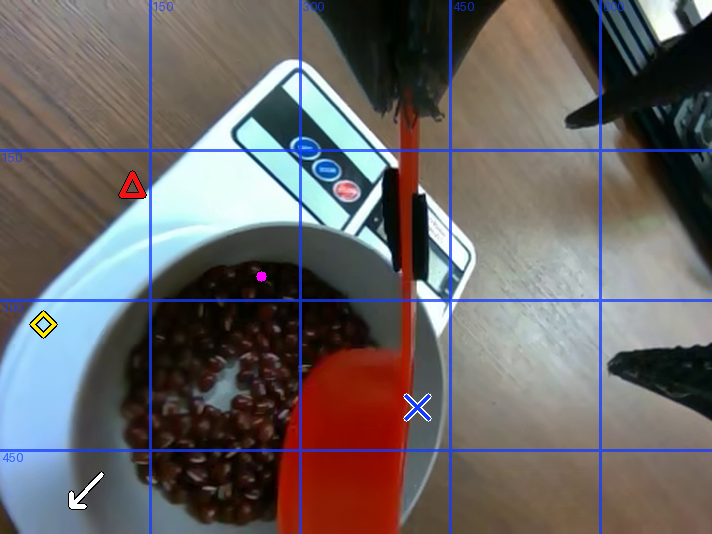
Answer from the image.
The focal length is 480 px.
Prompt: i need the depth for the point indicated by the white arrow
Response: 16.6 cm

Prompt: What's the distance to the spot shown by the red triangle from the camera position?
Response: 21.6 cm

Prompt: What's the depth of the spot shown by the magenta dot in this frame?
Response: 19.1 cm

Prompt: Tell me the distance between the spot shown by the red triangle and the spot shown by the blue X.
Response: 15.4 cm

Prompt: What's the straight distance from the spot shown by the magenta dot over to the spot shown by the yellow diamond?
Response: 7.3 cm

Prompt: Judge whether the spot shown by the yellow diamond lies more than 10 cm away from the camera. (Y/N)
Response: Y

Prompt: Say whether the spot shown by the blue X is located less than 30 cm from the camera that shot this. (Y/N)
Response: Y

